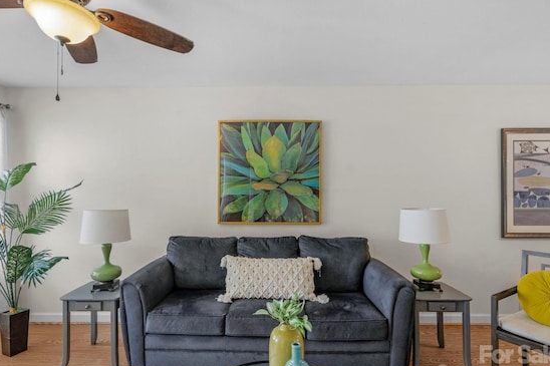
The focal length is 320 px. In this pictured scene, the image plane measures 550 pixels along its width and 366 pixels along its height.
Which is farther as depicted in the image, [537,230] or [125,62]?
[537,230]

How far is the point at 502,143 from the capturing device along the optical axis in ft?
10.7

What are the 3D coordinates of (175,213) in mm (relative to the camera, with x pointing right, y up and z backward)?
(-1018, -308, -3248)

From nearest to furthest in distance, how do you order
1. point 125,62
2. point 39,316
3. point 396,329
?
point 396,329
point 125,62
point 39,316

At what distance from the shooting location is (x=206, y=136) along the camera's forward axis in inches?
129

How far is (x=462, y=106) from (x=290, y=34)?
206 centimetres

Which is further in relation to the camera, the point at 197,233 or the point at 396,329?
the point at 197,233

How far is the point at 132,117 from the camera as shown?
327 centimetres

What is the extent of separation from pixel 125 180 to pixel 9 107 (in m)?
1.36

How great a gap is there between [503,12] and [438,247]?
2.10 meters

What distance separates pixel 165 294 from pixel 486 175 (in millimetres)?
3209

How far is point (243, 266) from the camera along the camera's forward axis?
2.68m

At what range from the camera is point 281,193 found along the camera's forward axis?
127 inches

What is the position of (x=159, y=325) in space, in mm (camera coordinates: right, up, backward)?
(-831, -1021, -2264)

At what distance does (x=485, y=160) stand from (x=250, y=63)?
2.47 meters

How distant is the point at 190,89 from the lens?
3276mm

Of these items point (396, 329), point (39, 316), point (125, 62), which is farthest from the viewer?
point (39, 316)

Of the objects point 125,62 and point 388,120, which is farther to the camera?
point 388,120

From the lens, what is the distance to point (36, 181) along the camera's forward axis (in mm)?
3219

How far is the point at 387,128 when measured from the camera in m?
3.30

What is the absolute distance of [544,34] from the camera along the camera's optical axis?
231 centimetres

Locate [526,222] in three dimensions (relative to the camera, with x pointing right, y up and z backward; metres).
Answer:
(2.44, -0.38, -3.25)

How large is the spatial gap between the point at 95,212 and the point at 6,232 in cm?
136
